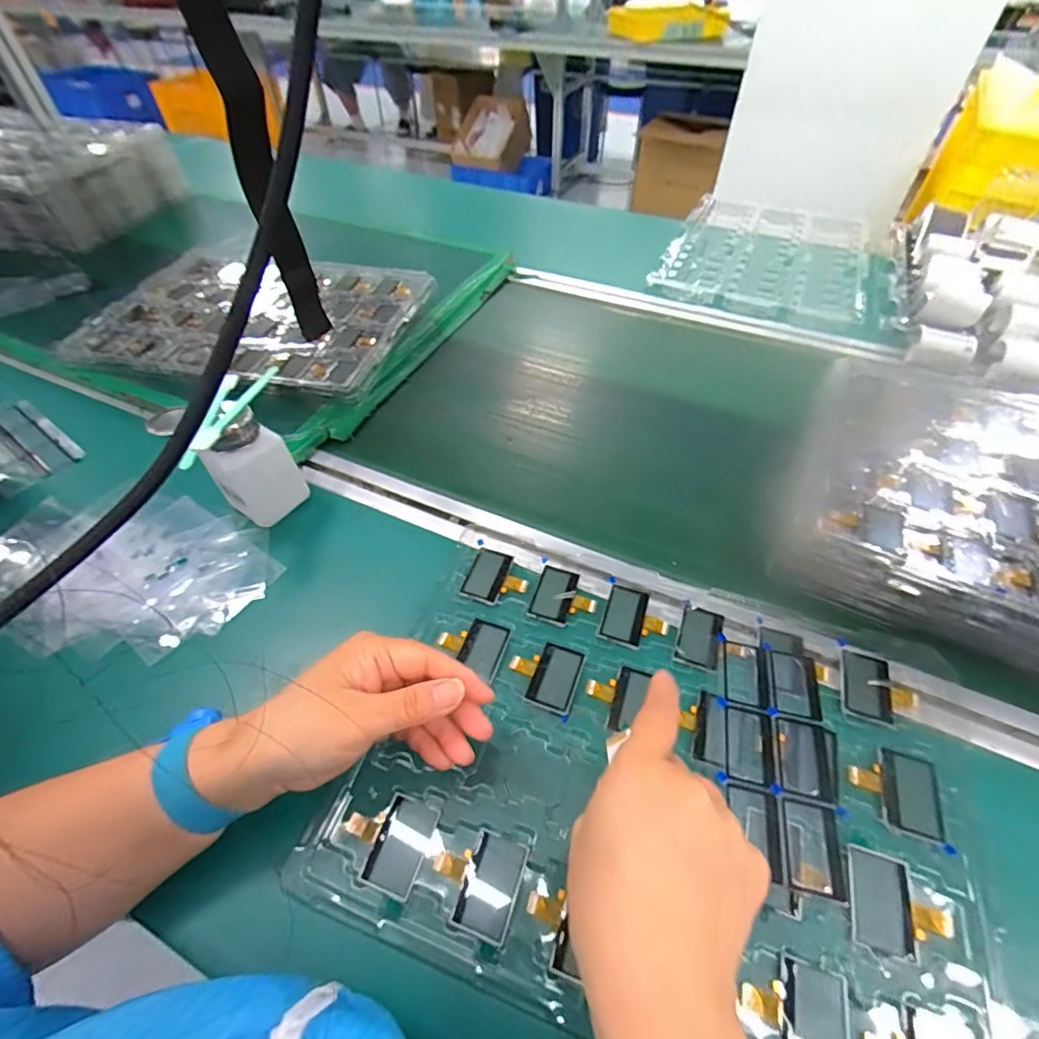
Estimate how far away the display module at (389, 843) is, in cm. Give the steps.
Edges: (408, 797), (367, 885)
True size ~ 5.7 cm
Apparent size = sqrt((408 - 367)**2 + (885 - 797)**2) = 97 px
Focal length ~ 510 px
Depth = focal length * true size / apparent size = 510 * 5.7 / 97 = 30.0 cm
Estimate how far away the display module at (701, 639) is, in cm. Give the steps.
Edges: (705, 609), (694, 666)
True size ~ 4.2 cm
Apparent size = sqrt((705 - 694)**2 + (666 - 609)**2) = 58 px
Depth = focal length * true size / apparent size = 510 * 4.2 / 58 = 36.9 cm
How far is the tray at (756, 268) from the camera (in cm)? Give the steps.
Edges: (648, 273), (865, 311)
True size ~ 33.7 cm
Apparent size = sqrt((865 - 648)**2 + (311 - 273)**2) = 220 px
Depth = focal length * true size / apparent size = 510 * 33.7 / 220 = 78.1 cm
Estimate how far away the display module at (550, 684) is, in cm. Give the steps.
Edges: (563, 647), (545, 709)
True size ~ 4.5 cm
Apparent size = sqrt((563 - 545)**2 + (709 - 647)**2) = 65 px
Depth = focal length * true size / apparent size = 510 * 4.5 / 65 = 35.3 cm
